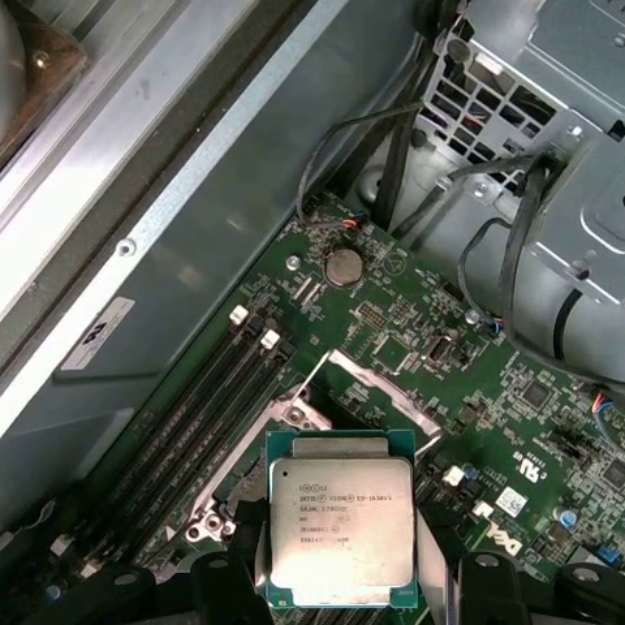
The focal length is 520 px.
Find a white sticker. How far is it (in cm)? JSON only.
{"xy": [119, 309], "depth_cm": 17.2}
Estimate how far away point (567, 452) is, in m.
0.270
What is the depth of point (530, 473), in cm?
27.1
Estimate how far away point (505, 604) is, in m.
0.090
